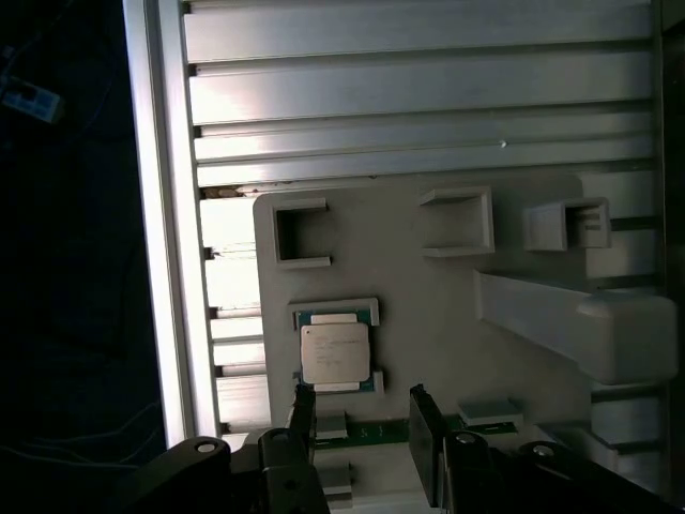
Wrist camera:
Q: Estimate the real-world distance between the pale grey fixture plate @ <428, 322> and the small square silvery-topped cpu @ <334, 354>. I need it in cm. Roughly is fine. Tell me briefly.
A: 7 centimetres
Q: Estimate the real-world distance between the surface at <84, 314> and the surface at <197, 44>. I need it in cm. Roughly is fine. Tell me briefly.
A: 106 centimetres
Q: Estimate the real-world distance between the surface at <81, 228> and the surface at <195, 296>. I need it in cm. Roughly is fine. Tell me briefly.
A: 101 centimetres
